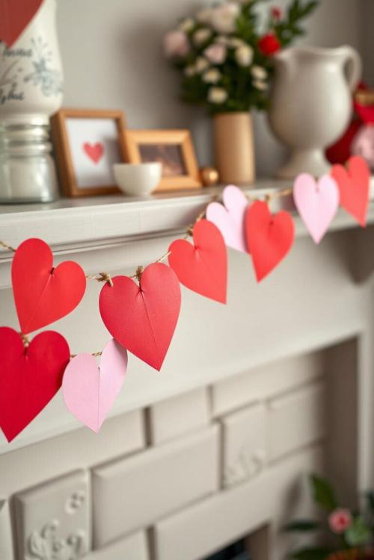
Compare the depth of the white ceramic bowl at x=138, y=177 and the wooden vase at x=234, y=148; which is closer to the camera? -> the white ceramic bowl
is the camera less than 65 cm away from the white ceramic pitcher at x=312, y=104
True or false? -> false
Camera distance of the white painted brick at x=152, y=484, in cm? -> approx. 129.2 cm
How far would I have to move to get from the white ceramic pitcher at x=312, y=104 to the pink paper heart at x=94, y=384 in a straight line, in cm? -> approx. 57.9 cm
